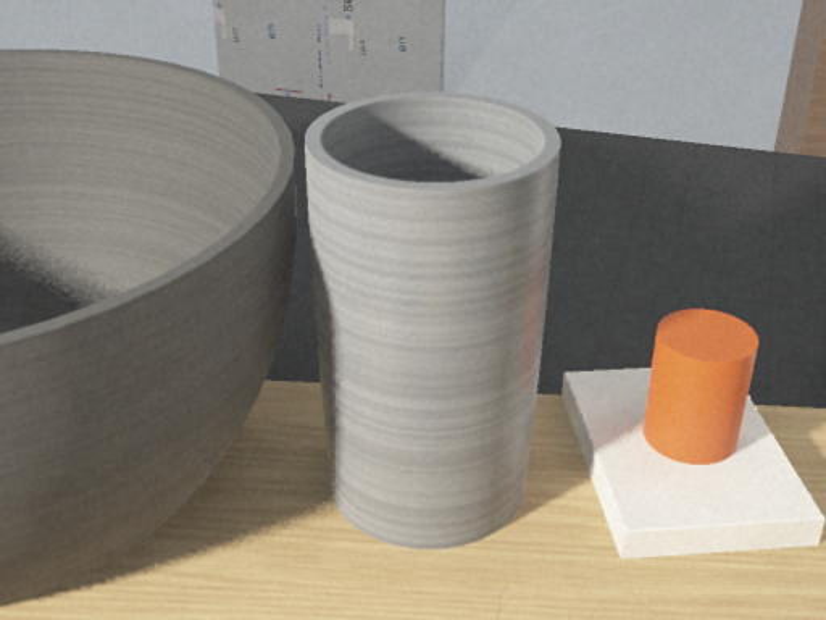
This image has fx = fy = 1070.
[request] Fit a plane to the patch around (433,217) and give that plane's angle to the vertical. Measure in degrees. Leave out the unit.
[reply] 0
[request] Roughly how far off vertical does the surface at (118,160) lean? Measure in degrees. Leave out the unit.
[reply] 9
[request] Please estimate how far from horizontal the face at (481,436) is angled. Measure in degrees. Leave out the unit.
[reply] 88
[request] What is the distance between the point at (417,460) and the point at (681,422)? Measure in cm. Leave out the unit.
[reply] 8.5
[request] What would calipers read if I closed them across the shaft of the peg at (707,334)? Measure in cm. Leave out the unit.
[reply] 2.9
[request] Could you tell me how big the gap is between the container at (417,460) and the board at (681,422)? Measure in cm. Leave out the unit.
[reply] 2.1
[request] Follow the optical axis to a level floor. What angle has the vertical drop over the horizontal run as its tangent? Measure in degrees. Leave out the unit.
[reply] 31
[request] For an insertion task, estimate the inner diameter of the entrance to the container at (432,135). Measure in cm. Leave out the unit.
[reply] 5.8
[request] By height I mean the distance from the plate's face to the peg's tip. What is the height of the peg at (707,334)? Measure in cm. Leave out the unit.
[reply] 3.8
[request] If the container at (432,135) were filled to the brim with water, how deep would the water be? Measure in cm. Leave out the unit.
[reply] 11.2
